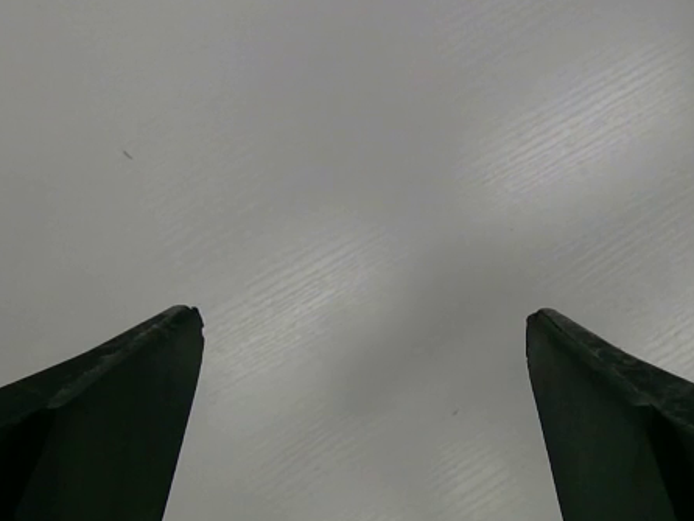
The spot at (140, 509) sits 11.7 cm from the camera.
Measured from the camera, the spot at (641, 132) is 32.1 cm away.
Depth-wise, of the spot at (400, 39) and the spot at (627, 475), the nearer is the spot at (627, 475).
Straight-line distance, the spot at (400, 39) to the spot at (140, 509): 28.6 cm.
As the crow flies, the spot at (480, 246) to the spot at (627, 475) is 24.4 cm.
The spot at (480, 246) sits 32.5 cm from the camera.
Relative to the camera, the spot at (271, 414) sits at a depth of 33.0 cm.
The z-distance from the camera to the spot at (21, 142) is 35.1 cm.
